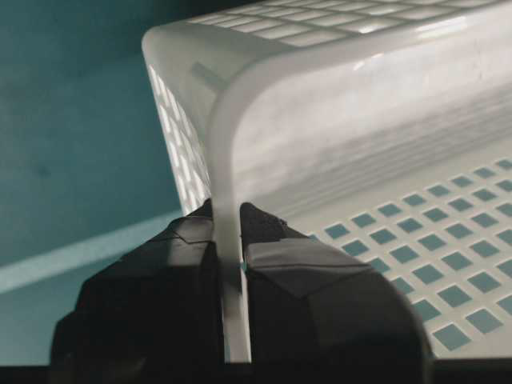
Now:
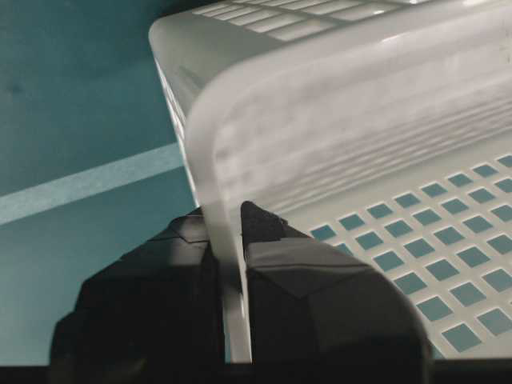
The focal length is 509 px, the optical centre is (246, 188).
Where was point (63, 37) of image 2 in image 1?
[86, 128]
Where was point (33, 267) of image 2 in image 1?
[45, 323]
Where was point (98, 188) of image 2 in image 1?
[107, 252]
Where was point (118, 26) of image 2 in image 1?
[133, 118]
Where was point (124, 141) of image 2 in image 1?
[132, 212]
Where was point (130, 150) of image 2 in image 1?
[136, 219]
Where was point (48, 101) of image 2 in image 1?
[69, 180]
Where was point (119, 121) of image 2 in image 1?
[129, 195]
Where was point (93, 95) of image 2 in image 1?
[108, 175]
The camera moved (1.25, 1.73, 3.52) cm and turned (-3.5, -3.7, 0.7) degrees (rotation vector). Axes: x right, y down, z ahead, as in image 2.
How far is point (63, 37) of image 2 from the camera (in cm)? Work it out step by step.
In image 1: (86, 128)
Lens distortion: small
With the camera's turn undone = (86, 128) rotated by (3.5, 3.7, -0.7) degrees = (119, 99)
Shift in y = 99 - 37 = 62 px
Pixels from centre = 99 - 188 = -89 px
Depth = (focal length * move down - pixels from centre * move ahead) / shift = (509 * 1.73 - (-89) * 3.52) / 62 = (880.57 - (-313.28)) / 62 = 1193.85 / 62 = 19.3 cm
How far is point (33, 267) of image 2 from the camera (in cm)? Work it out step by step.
In image 1: (45, 323)
Lens distortion: small
With the camera's turn undone = (45, 323) rotated by (3.5, 3.7, -0.7) degrees = (86, 290)
Shift in x = 86 - 33 = 53 px
Pixels from centre = 86 - 246 = -160 px
Depth = (focal length * move right - pixels from centre * move ahead) / shift = (509 * 1.25 - (-160) * 3.52) / 53 = (636.25 - (-563.2)) / 53 = 1199.45 / 53 = 22.6 cm
